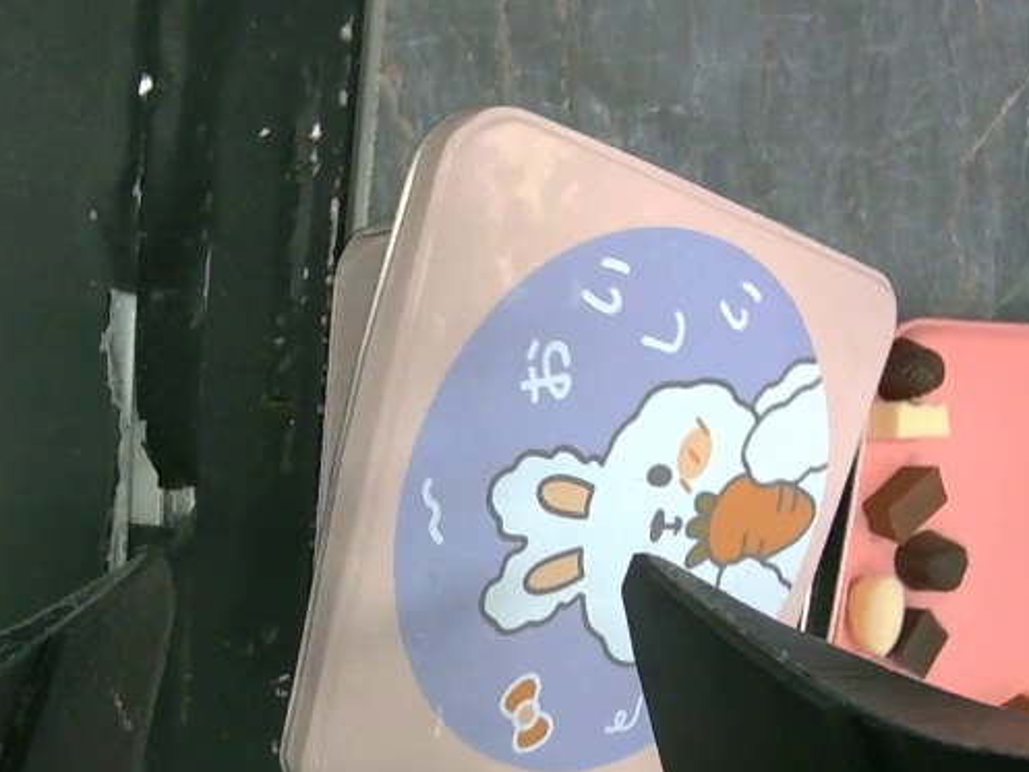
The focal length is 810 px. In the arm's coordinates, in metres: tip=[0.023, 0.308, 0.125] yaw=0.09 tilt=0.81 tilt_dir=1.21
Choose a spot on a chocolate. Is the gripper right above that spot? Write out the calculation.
Chocolate: pixel (905, 501)
Where the gripper would land: (245, 480)
Gap right in the picture ≈ 0.295 m
Gap up in the picture ≈ -0.031 m
Picture right, in the arm's axes = (cos(yaw), sin(yaw)) = (cos(0.09), sin(0.09)) = (0.996, 0.090)
Picture up, in the arm's axes = (-sin(yaw), cos(yaw)) = (-0.090, 0.996)
Move = gap right × picture right + gap up × picture up = 0.295 × (0.996, 0.090) + (-0.031) × (-0.090, 0.996) = (0.297, -0.004) m
New position = tip + move = (0.023, 0.308) + (0.297, -0.004) = (0.320, 0.304) m
Distance to move = √(0.297² + (-0.004)²) = 0.297 m
Lined up (within 0.02 m)? 0.297 ≥ 0.02, so no
